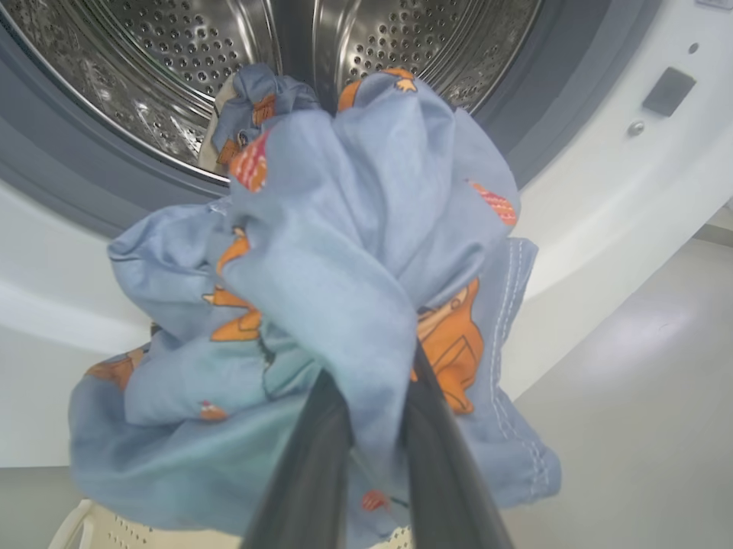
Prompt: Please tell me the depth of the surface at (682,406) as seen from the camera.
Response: 25.8 inches.

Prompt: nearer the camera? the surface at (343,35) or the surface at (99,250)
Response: The surface at (99,250).

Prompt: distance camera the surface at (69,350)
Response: 9.0 inches.

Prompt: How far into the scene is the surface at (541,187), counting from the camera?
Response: 8.5 inches.

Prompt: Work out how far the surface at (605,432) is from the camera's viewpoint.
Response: 22.4 inches.

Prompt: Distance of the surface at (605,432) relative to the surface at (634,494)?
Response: 3.6 inches.

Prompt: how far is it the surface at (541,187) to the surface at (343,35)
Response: 12.8 inches.

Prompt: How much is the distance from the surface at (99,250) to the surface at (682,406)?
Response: 35.6 inches.

